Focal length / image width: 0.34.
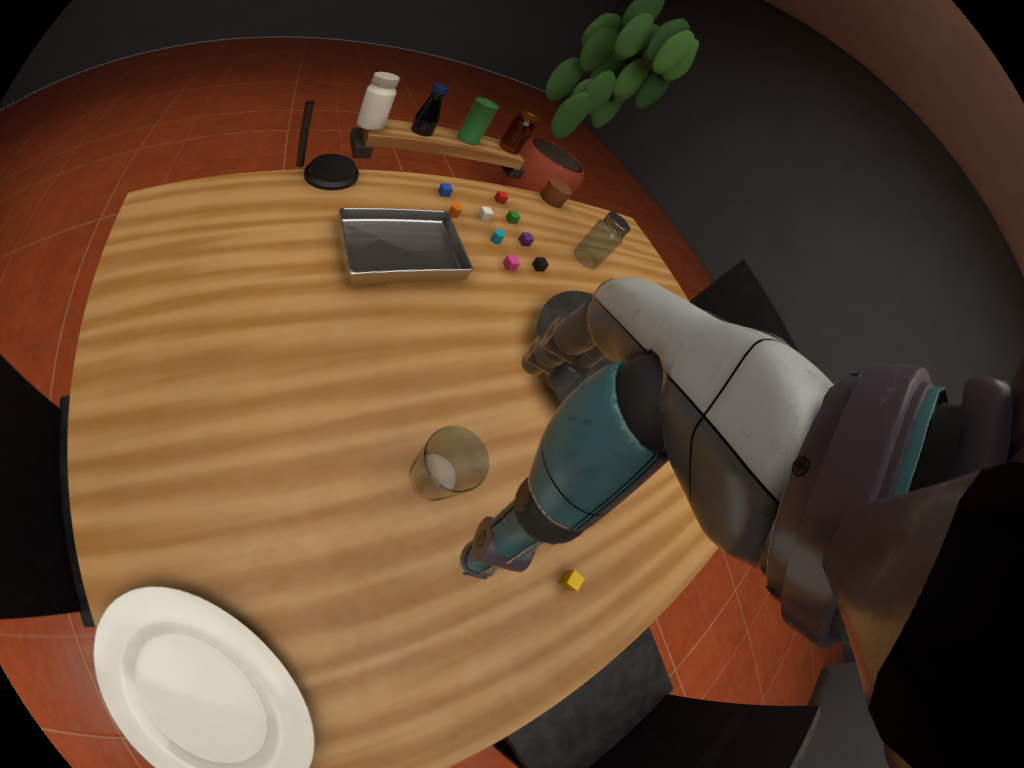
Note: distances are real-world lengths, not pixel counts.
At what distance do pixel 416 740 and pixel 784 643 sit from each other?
3.098m

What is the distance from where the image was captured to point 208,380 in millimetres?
302

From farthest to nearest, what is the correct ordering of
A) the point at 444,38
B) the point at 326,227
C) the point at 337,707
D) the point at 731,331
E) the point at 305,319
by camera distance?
the point at 444,38
the point at 326,227
the point at 305,319
the point at 337,707
the point at 731,331

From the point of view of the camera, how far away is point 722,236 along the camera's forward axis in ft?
10.947

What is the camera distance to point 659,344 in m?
0.094

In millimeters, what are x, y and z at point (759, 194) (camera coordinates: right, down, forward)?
(2737, -2096, 2819)

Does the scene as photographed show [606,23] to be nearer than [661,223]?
Yes

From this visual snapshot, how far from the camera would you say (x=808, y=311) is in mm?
2707

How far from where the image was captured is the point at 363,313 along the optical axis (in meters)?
0.444

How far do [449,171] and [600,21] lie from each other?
1350 millimetres

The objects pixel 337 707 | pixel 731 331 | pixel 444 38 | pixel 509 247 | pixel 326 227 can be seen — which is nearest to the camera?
pixel 731 331

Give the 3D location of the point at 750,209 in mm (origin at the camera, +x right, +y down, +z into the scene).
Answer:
(2664, -1949, 2963)

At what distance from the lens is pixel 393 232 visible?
20.82 inches

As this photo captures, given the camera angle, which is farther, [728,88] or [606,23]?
[728,88]

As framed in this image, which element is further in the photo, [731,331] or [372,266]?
[372,266]

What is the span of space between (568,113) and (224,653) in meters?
2.112

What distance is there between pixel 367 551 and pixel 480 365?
0.954 ft

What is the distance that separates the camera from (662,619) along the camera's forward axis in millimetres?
1277

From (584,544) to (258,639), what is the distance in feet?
1.366

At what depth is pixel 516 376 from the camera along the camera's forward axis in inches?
20.54

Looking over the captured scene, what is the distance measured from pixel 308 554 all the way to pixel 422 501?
0.143 meters

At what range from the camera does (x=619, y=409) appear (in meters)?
0.094

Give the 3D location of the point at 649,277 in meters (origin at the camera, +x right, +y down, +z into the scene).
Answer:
(0.389, -0.301, 0.914)
